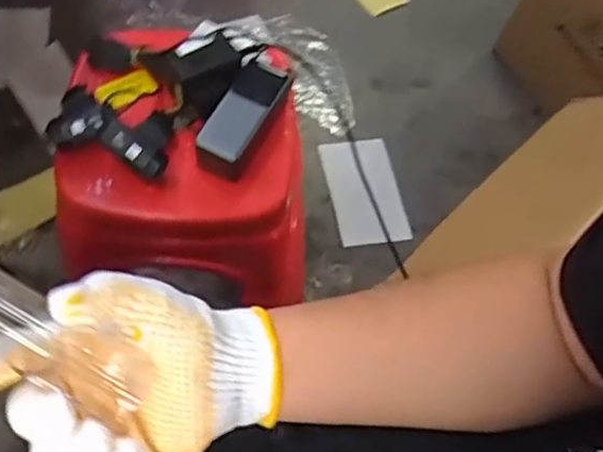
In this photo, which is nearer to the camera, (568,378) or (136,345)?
(136,345)

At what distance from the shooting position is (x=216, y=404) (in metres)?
0.38

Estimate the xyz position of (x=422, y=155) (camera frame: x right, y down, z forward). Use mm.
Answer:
(237, -140, 1328)

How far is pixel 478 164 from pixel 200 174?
77.9 cm

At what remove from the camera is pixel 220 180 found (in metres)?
0.70

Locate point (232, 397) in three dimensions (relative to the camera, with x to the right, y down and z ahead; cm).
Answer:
(-4.1, 10.0, 38.3)

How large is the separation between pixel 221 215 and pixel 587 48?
89.2 cm

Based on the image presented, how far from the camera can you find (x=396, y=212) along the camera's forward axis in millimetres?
1209

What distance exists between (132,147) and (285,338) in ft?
1.04

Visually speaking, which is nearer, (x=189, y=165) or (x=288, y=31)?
(x=189, y=165)

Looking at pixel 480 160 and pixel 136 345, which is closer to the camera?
pixel 136 345

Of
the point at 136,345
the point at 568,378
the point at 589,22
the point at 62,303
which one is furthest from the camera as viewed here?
the point at 589,22

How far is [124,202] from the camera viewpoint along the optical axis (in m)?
0.68

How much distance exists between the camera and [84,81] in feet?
2.35

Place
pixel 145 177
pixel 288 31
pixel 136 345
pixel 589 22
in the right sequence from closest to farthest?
pixel 136 345, pixel 145 177, pixel 589 22, pixel 288 31

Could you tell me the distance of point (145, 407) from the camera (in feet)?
1.20

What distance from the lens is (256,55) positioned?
73.3cm

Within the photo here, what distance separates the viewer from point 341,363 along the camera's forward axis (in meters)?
0.42

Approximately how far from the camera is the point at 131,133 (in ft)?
2.17

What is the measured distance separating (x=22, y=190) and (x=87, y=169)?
462mm

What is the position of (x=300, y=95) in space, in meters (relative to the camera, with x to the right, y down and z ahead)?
(-0.003, -0.268, 1.339)

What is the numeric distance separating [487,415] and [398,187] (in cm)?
83.5

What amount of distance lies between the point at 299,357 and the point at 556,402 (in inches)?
6.15
